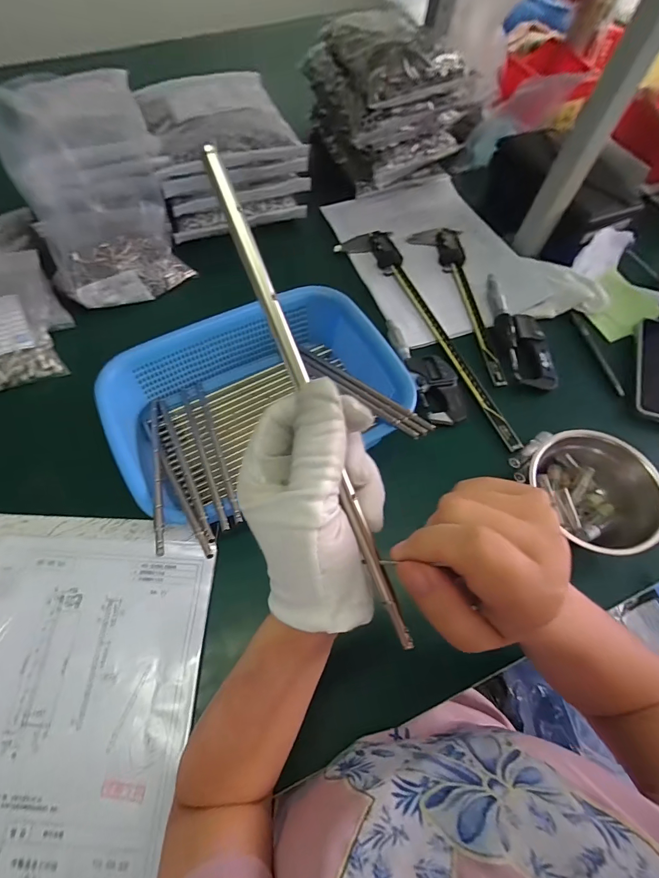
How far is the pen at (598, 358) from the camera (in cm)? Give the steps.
Edges: (573, 311), (624, 397)
True size across the view ≈ 12.7 cm
Apparent size = √((624 − 573)² + (397 − 311)²) = 100 px
Focal length ≈ 390 px
Distance from the camera = focal length × true size ÷ apparent size = 390 × 12.7 ÷ 100 = 49.5 cm
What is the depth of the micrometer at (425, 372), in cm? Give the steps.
Edges: (392, 322), (435, 426)
True size across the view ≈ 13.8 cm
Apparent size = √((435 − 392)² + (426 − 322)²) = 113 px
Distance from the camera = focal length × true size ÷ apparent size = 390 × 13.8 ÷ 113 = 47.6 cm
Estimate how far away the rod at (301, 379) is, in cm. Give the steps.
Edges: (206, 143), (406, 649)
True size across the view ≈ 24.2 cm
Apparent size = √((406 − 206)² + (649 − 143)²) = 544 px
Distance from the camera = focal length × true size ÷ apparent size = 390 × 24.2 ÷ 544 = 17.3 cm
